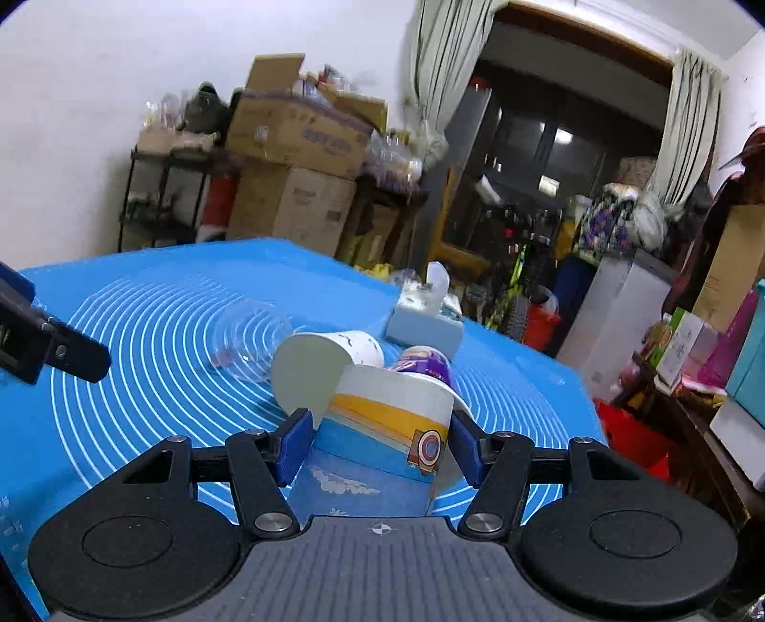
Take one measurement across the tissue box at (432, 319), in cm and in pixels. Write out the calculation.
True size ~ 8.7 cm
Edges: (394, 307), (463, 330)
Size in pixels = sqrt((463 - 394)**2 + (330 - 307)**2) = 73 px
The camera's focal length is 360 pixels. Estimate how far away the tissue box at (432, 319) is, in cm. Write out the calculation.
Distance = focal length * true size / size in pixels = 360 * 8.7 / 73 = 42.9 cm
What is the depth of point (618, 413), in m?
0.900
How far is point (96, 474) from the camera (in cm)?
13.4
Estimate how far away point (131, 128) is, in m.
0.892
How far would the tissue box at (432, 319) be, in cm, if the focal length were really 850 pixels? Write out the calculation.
Distance = focal length * true size / size in pixels = 850 * 8.7 / 73 = 101.3 cm
